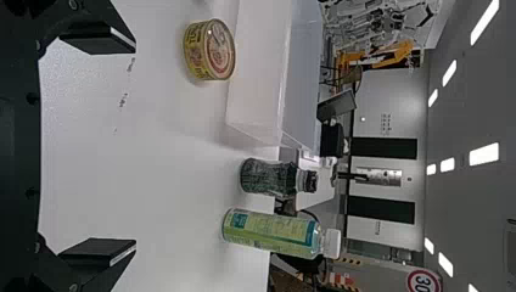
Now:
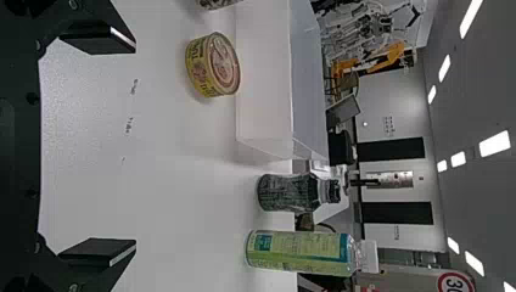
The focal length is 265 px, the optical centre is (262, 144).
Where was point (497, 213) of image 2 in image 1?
[474, 220]
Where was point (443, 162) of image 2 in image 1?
[433, 166]
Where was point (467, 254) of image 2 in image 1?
[440, 255]
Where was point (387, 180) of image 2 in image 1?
[376, 177]
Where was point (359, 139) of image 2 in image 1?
[355, 133]
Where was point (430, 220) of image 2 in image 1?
[411, 220]
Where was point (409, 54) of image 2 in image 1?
[417, 54]
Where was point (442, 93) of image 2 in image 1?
[443, 97]
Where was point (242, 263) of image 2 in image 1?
[218, 237]
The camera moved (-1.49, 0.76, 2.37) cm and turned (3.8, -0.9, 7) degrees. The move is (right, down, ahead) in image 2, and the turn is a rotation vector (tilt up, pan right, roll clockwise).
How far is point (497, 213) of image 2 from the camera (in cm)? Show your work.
In image 1: (474, 220)
Lens distortion: small
Without the rotation = (474, 220) rotated by (-3.8, 0.9, -7) degrees = (494, 213)
Disparity in x = 494 − 497 = -3 px, too small to triangulate
Estimated depth ≈ 437.7 cm
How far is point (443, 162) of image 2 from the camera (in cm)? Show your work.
In image 1: (433, 166)
Lens distortion: small
Without the rotation = (433, 166) rotated by (-3.8, 0.9, -7) degrees = (442, 162)
Disparity in x = 442 − 443 = -1 px, too small to triangulate
Estimated depth ≈ 719.9 cm
